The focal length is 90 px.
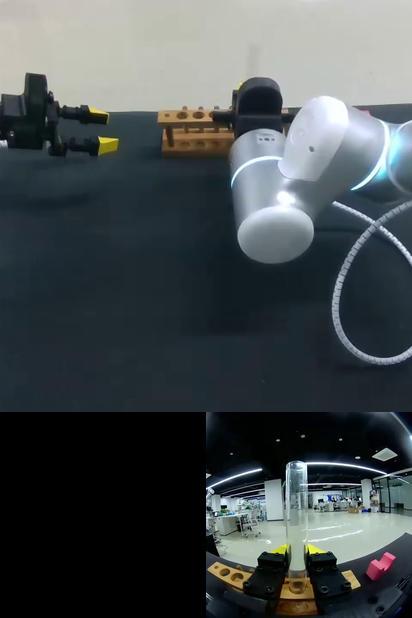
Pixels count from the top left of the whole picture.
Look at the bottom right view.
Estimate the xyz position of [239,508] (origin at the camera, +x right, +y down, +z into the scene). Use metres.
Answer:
(-3.459, -0.286, 3.550)

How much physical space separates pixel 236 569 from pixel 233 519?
3965 millimetres

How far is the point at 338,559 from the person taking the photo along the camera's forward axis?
4.623ft

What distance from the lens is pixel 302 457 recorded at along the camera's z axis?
295.5 centimetres

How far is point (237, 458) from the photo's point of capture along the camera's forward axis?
1857 mm

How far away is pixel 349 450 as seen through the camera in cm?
251.2

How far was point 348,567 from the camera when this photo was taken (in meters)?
0.207

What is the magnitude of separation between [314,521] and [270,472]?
10.114 feet

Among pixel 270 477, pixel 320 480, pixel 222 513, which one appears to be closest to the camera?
pixel 222 513

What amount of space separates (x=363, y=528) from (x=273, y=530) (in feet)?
10.582

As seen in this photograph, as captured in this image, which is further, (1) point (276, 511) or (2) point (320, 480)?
(2) point (320, 480)

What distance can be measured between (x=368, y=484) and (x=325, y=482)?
320.2 centimetres

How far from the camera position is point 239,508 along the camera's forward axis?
11.631 ft

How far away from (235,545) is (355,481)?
7.100 metres

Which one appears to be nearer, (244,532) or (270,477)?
(244,532)

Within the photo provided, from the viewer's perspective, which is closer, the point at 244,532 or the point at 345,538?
the point at 345,538

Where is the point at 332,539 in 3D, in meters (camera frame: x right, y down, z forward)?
(0.612, 0.626, 2.200)

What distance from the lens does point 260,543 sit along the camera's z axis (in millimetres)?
2010

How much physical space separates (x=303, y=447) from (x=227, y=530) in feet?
13.501

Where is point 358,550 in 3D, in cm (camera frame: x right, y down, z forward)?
(103.8, 73.3, 155.4)

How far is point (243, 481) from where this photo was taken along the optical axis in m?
3.944

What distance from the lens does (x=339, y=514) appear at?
5152mm

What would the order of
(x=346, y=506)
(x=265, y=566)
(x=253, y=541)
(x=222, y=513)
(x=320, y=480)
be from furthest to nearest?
(x=346, y=506) → (x=320, y=480) → (x=222, y=513) → (x=253, y=541) → (x=265, y=566)
